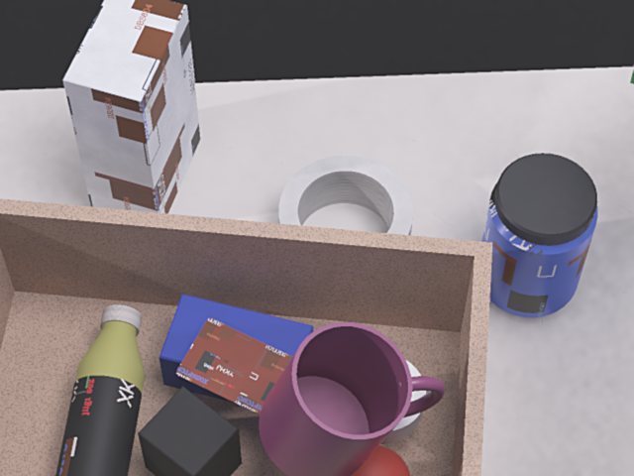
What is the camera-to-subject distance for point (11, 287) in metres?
1.22

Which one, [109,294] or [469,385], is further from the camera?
[109,294]

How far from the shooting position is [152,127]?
3.786ft

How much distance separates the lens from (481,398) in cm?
105.0

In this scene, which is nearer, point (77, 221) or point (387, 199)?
point (77, 221)

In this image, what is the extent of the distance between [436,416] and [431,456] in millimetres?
34

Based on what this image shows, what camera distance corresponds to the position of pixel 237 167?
129.3 cm

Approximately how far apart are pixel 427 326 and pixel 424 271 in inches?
3.35

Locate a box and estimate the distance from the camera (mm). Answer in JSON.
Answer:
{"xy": [135, 104], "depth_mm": 1114}

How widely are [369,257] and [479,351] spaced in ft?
0.37

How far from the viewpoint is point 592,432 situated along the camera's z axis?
3.832 feet

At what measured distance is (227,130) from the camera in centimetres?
131.2

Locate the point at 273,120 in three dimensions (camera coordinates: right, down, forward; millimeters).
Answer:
(-37, -100, 1318)

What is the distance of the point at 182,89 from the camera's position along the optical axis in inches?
47.54

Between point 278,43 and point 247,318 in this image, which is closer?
point 247,318

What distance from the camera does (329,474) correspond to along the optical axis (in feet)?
3.45

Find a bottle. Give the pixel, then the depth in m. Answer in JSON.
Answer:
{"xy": [105, 400], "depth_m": 1.121}

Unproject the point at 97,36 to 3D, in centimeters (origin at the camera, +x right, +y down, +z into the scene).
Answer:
(-16.2, -14.9, 113.8)

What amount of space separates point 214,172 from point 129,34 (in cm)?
18.6
